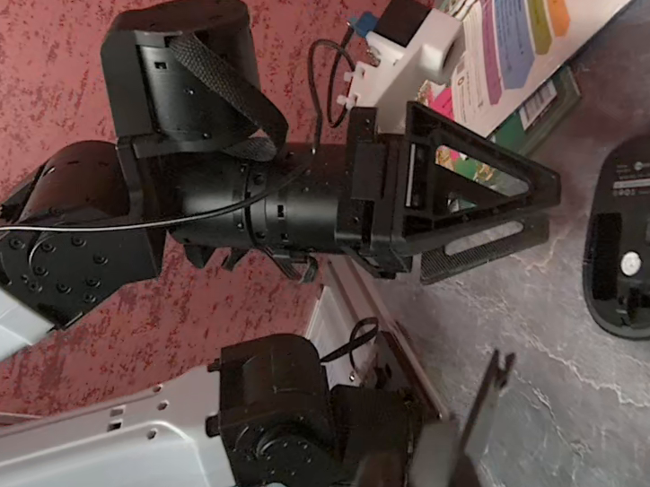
> At what distance from the camera does the surface at (148, 152) appear?
[1] 0.657 m [2] 0.145 m [3] 0.309 m
3
> At what distance from the camera does the surface at (453, 134) appear?
[1] 0.173 m [2] 0.277 m
2
> At what distance from the camera does the surface at (39, 76) appear?
[1] 0.388 m [2] 0.628 m [3] 0.239 m
2
> At what distance from the camera does the surface at (605, 467) appear?
[1] 0.167 m [2] 0.304 m
2
> At what distance from the camera does the surface at (535, 86) appear?
[1] 0.398 m [2] 1.259 m [3] 0.708 m
1
> At what distance from the camera does the surface at (469, 63) appear?
[1] 2.101 m [2] 1.010 m [3] 0.234 m [4] 0.486 m
4
> For this image, determine the depth of the surface at (404, 160).
[1] 1.727 m [2] 0.278 m [3] 0.511 m [4] 0.939 m
2
